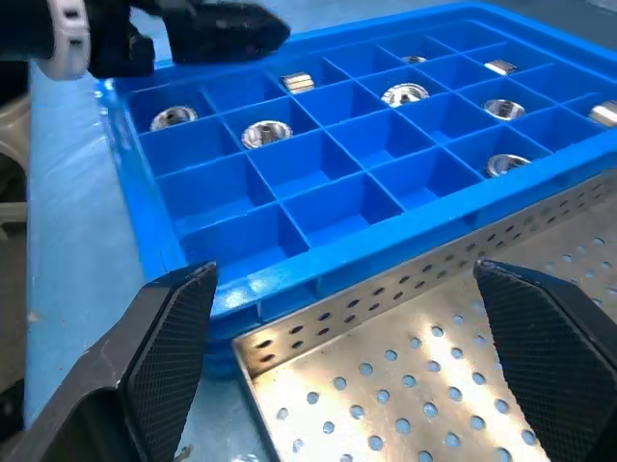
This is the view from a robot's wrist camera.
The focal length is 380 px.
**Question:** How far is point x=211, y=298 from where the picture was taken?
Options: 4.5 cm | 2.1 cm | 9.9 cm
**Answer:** 9.9 cm

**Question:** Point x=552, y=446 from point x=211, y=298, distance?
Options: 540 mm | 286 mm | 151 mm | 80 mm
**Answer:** 80 mm

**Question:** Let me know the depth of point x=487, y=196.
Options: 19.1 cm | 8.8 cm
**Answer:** 19.1 cm

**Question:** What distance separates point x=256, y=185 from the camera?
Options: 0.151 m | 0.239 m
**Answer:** 0.239 m

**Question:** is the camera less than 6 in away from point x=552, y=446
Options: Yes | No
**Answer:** Yes

